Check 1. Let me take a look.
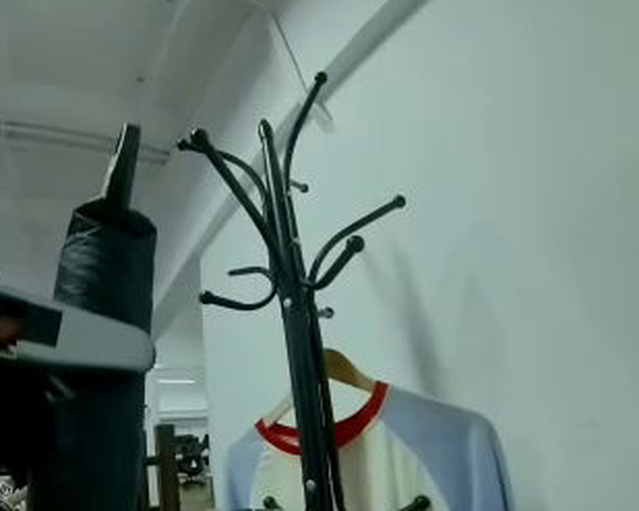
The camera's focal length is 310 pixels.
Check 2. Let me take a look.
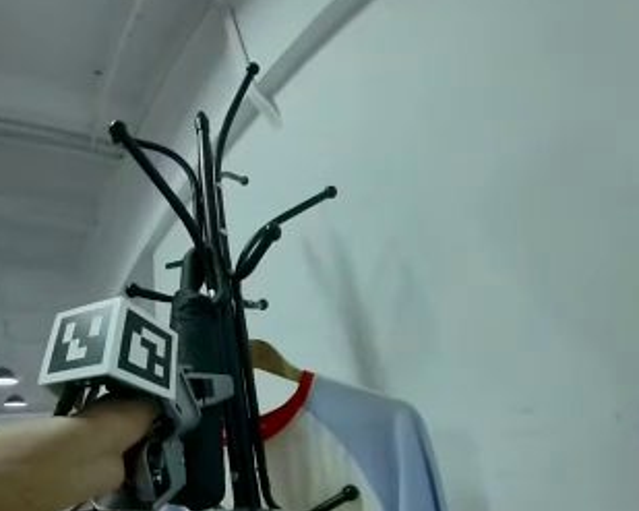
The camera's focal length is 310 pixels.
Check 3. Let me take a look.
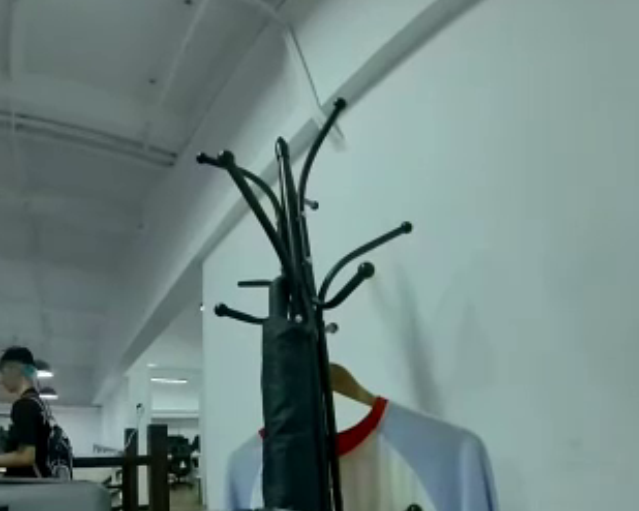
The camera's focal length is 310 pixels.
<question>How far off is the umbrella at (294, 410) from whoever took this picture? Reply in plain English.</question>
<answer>It's about 0.34 m away.</answer>
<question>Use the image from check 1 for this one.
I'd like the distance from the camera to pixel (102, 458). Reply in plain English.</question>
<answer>Looks like 0.11 m.</answer>
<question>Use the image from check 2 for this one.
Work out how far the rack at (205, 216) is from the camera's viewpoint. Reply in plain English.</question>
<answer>That's 0.48 m.</answer>
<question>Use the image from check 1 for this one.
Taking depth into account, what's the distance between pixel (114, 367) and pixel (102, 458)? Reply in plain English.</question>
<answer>Around 0.05 m.</answer>
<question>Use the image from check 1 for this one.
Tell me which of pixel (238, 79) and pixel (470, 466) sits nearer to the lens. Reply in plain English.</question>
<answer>It's pixel (470, 466).</answer>
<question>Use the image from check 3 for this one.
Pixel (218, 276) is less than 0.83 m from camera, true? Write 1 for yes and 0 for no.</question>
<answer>0</answer>
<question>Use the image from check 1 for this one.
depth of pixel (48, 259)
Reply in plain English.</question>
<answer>That's 3.24 m.</answer>
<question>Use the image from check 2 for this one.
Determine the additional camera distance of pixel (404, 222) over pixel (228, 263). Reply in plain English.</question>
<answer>I'd say 0.19 m.</answer>
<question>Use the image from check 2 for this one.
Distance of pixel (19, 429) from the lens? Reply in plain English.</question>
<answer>Maybe 0.12 m.</answer>
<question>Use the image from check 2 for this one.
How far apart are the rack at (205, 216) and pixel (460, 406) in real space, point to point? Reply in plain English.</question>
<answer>About 0.51 m, straight-line.</answer>
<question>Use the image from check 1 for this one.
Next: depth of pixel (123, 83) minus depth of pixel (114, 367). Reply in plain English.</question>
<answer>Pixel (123, 83) is farther by 1.94 m.</answer>
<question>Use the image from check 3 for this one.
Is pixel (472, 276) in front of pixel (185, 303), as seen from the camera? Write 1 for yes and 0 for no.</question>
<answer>1</answer>
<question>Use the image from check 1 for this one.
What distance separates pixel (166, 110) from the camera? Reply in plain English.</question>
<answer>It's roughly 2.31 m from the lens.</answer>
